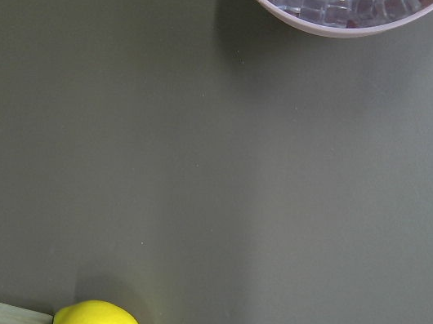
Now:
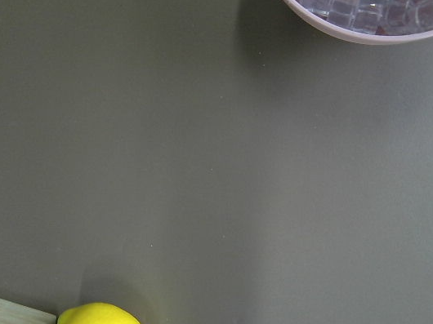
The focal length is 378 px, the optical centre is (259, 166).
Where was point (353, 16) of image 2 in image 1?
[323, 11]
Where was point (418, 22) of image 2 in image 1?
[386, 14]
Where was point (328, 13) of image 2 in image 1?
[299, 9]
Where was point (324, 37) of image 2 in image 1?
[299, 32]
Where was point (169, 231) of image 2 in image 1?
[159, 227]
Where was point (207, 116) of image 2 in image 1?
[190, 114]
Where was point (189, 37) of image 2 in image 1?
[169, 38]
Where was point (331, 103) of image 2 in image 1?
[309, 96]
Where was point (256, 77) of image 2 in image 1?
[235, 75]
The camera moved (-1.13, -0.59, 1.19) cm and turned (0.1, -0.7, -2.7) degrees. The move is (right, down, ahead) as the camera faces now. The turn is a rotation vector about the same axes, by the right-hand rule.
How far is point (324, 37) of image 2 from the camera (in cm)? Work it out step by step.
Match in image 1: (299, 32)
Lens distortion: small
Without the rotation = (299, 32) rotated by (-0.1, 0.7, 2.7) degrees = (310, 35)
Shift in x = 310 - 324 = -14 px
Pixels from centre = 310 - 259 = 51 px
Depth = (focal length · move right - pixels from centre · move ahead) / shift = (378 · (-1.13) - 51 · 1.19) / (-14) = (-427.14 - 60.69) / (-14) = -487.83 / (-14) = 34.8 cm
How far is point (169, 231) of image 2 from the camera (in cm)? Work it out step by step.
Match in image 1: (159, 227)
Lens distortion: small
Without the rotation = (159, 227) rotated by (-0.1, 0.7, 2.7) degrees = (161, 223)
Shift in x = 161 - 169 = -8 px, too small to triangulate
Depth by eye ≈ 37.0 cm
